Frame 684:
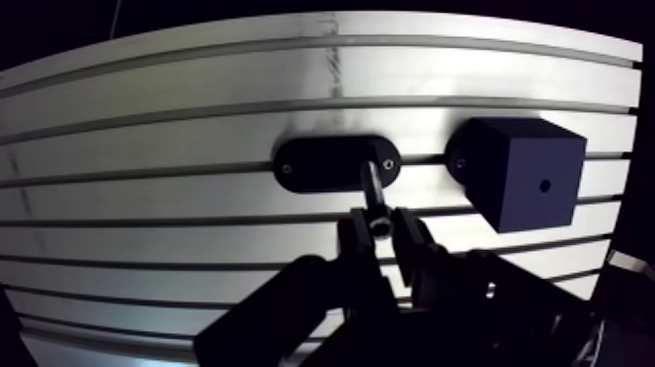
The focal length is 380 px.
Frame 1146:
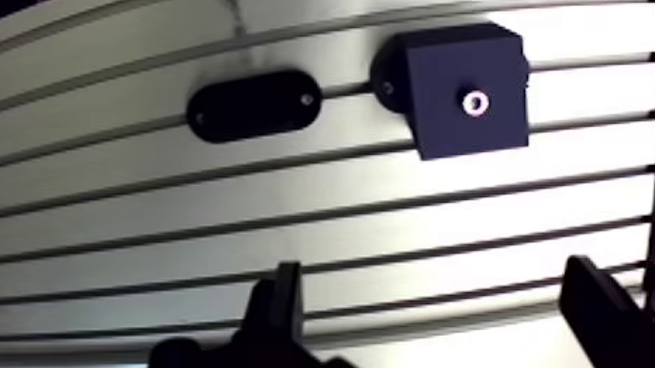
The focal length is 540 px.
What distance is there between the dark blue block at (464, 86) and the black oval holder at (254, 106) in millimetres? About 154 mm apart.
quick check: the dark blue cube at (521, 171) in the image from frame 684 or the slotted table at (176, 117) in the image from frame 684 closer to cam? That would be the dark blue cube.
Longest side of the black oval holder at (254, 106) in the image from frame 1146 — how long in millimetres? around 107 mm
